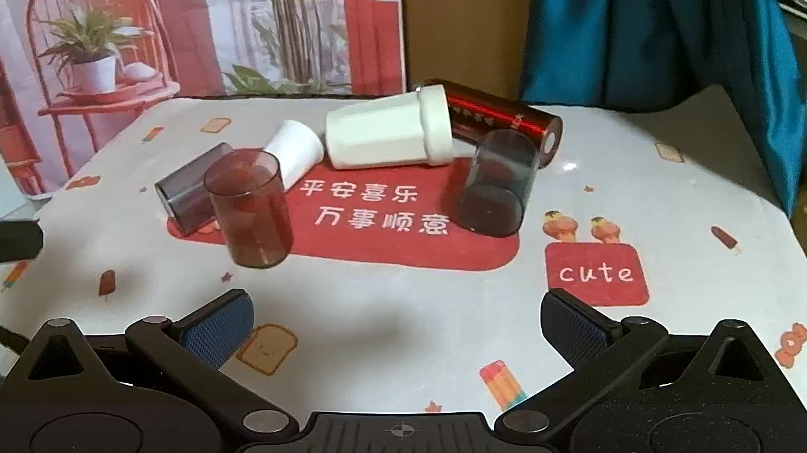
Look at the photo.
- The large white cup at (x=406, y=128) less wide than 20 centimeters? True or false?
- true
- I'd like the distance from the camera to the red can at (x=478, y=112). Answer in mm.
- It's 501 millimeters away.
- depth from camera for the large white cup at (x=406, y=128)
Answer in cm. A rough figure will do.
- The camera is 46 centimeters from the large white cup at (x=406, y=128).
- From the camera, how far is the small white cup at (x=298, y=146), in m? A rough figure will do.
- 0.47 meters.
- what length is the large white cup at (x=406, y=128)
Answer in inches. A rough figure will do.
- Probably 5 inches.
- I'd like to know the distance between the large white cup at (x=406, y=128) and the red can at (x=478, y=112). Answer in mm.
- Around 99 millimeters, point to point.
